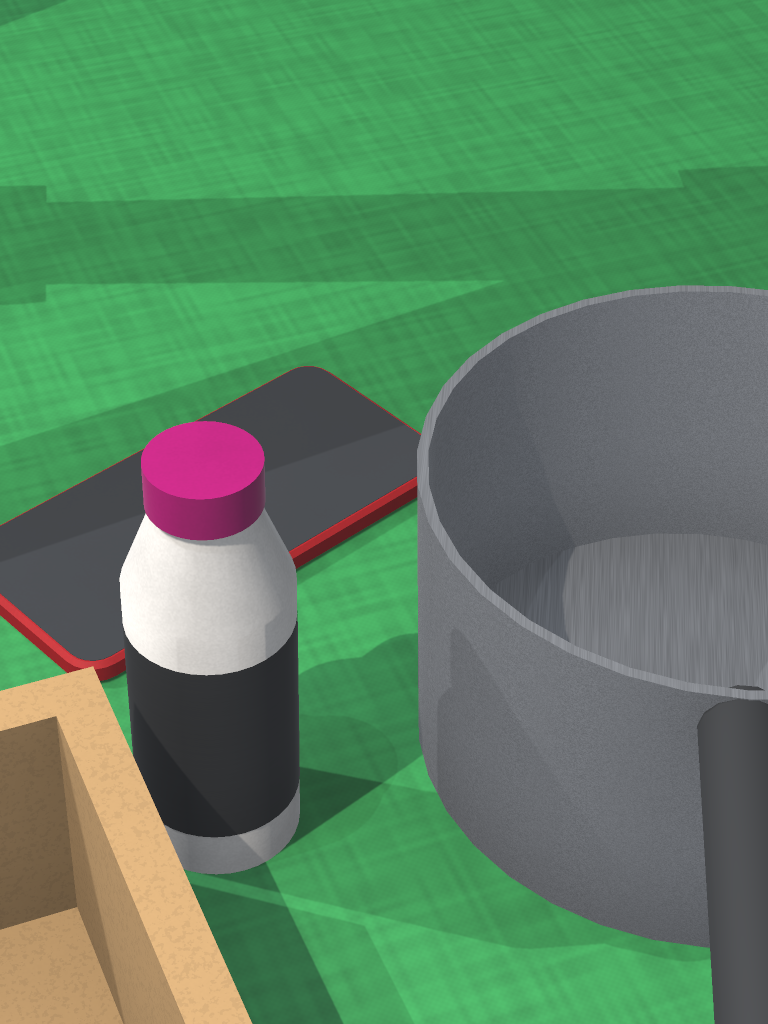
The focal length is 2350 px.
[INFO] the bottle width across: 4.4 cm
